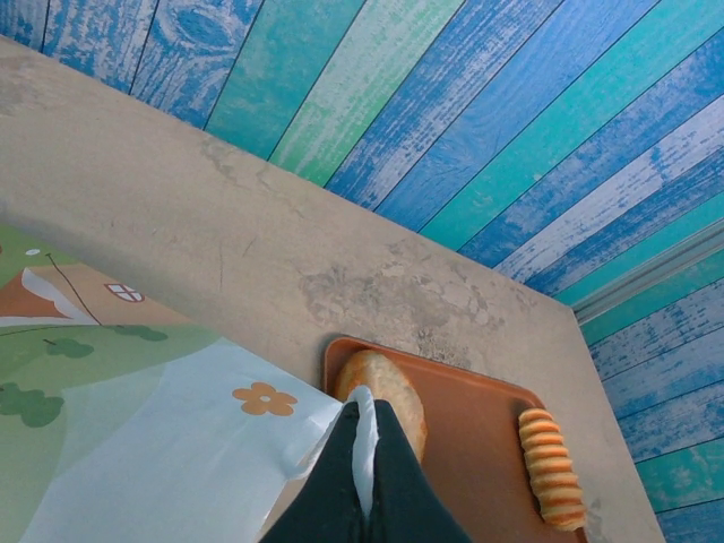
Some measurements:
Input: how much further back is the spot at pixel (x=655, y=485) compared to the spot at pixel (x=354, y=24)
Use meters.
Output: About 0.242 m.
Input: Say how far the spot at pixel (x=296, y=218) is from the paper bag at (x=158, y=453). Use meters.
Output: About 0.394 m.
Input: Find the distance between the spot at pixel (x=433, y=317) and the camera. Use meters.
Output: About 0.638 m.
